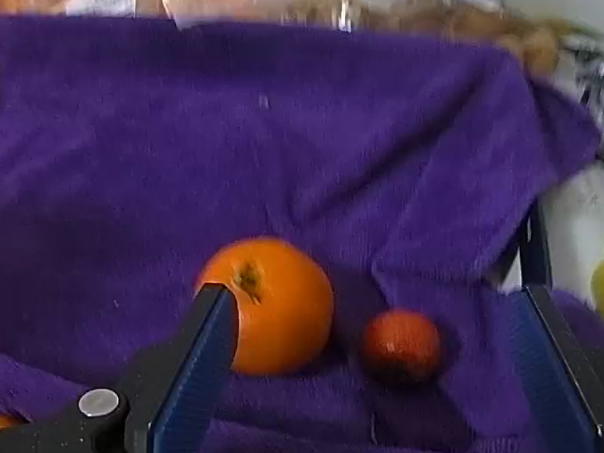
width across the small red strawberry-like fruit at (399, 348) - 0.025 m
distance from the small red strawberry-like fruit at (399, 348) to the towel at (82, 157) - 0.174 m
depth of the small red strawberry-like fruit at (399, 348) - 0.153 m
